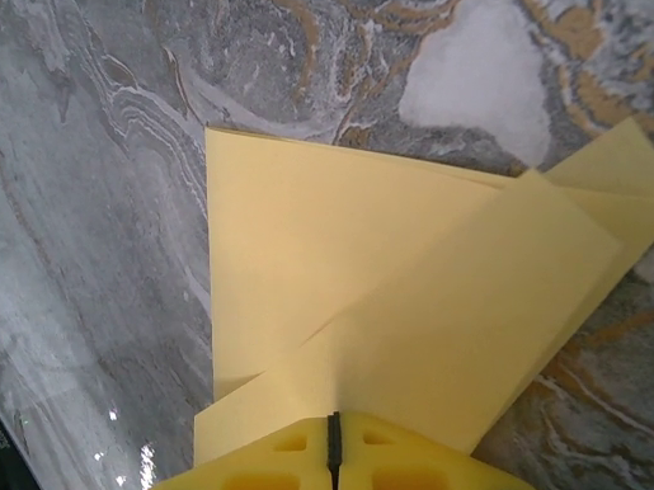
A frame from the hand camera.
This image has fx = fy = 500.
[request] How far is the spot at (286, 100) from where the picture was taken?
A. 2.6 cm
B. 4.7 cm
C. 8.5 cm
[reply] C.
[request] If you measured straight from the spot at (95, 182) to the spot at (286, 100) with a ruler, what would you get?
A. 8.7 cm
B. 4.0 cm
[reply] A.
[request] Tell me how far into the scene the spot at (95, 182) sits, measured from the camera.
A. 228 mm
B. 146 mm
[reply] B.
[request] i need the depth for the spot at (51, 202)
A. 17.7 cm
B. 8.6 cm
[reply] A.
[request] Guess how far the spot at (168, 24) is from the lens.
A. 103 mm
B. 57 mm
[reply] A.
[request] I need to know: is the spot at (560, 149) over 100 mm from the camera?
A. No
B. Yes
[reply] A.
